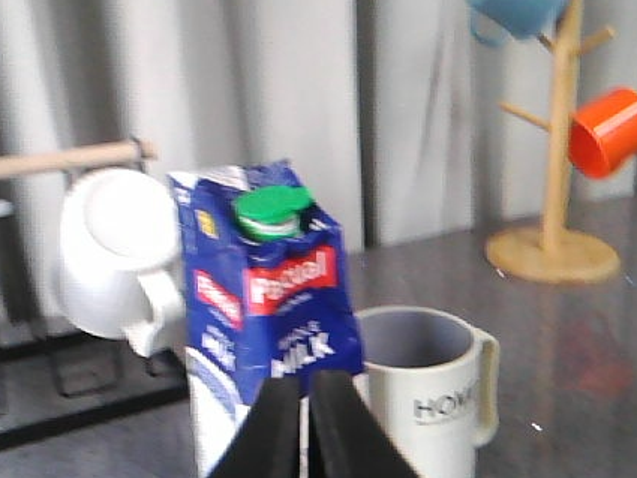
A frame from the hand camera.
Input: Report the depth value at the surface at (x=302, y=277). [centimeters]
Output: 32.3 centimeters
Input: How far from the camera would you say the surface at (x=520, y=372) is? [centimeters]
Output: 54.7 centimeters
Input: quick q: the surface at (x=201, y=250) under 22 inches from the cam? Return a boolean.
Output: true
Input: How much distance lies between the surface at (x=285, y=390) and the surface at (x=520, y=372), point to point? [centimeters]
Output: 47.3 centimeters
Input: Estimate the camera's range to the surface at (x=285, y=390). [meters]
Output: 0.107 meters
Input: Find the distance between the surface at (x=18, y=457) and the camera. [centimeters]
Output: 47.6 centimeters
